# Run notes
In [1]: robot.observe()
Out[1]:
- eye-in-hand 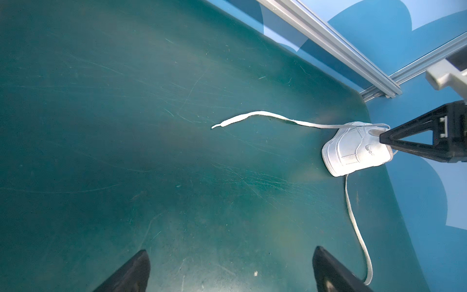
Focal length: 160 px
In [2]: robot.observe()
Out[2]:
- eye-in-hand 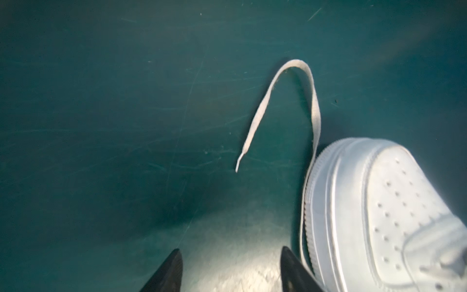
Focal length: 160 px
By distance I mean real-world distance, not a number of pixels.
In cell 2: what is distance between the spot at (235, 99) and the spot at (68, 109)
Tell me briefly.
They're about 12.8 cm apart.
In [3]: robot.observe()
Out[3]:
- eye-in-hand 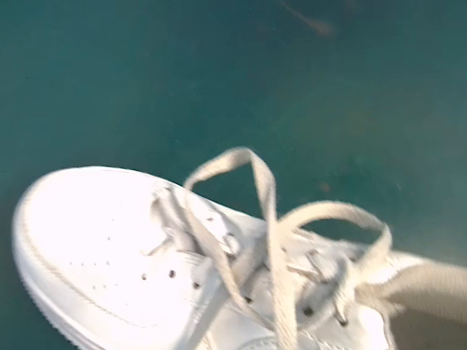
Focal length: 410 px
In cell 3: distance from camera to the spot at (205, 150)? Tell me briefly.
About 29.5 cm from the camera.
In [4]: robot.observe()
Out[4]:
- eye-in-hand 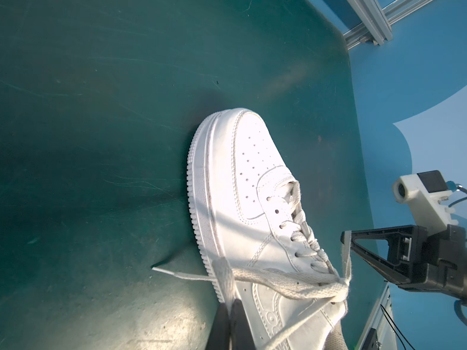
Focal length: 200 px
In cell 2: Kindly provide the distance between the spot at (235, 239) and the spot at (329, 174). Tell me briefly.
I'd say 9.6 cm.
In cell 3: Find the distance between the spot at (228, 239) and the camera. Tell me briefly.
18.9 cm, roughly.
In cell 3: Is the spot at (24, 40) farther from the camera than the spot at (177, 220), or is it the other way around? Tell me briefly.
The spot at (24, 40) is the more distant one.
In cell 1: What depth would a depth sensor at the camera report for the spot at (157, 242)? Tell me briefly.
16.9 cm or so.
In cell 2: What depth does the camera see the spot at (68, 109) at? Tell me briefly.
I'd estimate 12.0 cm.
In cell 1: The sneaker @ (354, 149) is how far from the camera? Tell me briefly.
Roughly 33.6 cm.
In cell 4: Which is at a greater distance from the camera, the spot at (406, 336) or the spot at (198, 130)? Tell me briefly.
It would be the spot at (406, 336).
